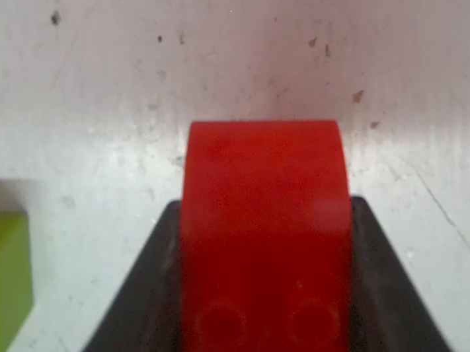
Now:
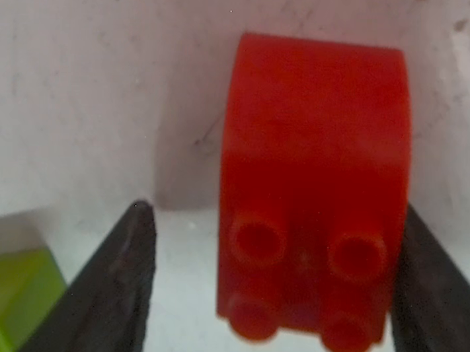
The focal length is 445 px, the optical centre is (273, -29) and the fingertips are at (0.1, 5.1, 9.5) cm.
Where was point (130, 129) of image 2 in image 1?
[133, 135]
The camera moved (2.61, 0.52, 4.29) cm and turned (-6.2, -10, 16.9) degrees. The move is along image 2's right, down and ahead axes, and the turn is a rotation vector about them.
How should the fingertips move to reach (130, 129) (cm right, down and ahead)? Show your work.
Match in image 1: (133, 135)
Lens distortion: small
With the camera's turn undone = (133, 135) rotated by (6.2, 10, -16.9) degrees = (260, 99)
Disparity in x = 260 - 130 = 130 px
Pixels from centre = 260 - 273 = -13 px
Depth = (focal length * move right - pixels from centre * move ahead) / disparity = (445 * 2.61 - (-13) * 4.29) / 130 = (1161.45 - (-55.77)) / 130 = 1217.22 / 130 = 9.4 cm
Right of the camera ≈ -3.0 cm
Down from the camera ≈ 3.1 cm
Offset = (right, down, depth) - fingertips = (-3.0, 3.1, 9.4) - (0.1, 5.1, 9.5) = (-3.1, -2.0, -0.1) cm
Between the fingers? maybe
